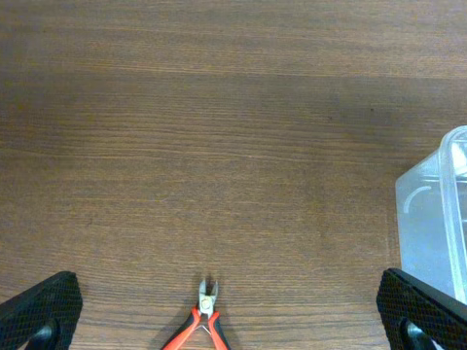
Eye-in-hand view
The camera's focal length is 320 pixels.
Input: If I'm the end effector, what's the offset to the pliers from my fingertips? (Unit: cm) Reply in plain English.
Output: 2.3 cm left, 15.4 cm down and 12.7 cm forward in the gripper frame.
